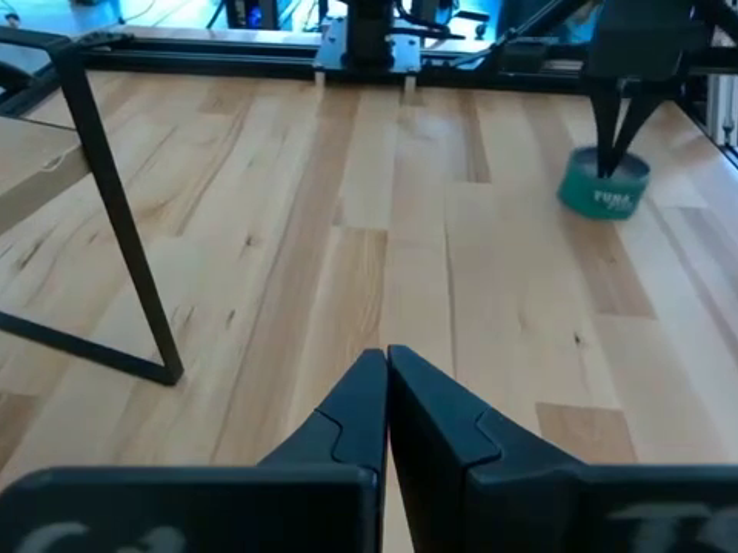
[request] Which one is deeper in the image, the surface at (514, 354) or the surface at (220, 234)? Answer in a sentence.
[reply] In terms of distance to the camera, between the surface at (220, 234) and the surface at (514, 354) the larger belongs to the surface at (220, 234).
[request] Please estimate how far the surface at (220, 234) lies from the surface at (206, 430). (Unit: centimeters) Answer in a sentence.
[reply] In the real scene, the surface at (220, 234) and the surface at (206, 430) are separated by 16.7 cm, point to point.
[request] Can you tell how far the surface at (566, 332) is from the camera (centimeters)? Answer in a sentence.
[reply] Relative to the camera, the surface at (566, 332) sits at a depth of 31.5 cm.
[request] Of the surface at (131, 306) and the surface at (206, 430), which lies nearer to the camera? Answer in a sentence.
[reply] Of the surface at (131, 306) and the surface at (206, 430), the shallower in depth is the surface at (206, 430).
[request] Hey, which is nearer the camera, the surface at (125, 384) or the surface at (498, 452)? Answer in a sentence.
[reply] Of the surface at (125, 384) and the surface at (498, 452), the shallower in depth is the surface at (498, 452).
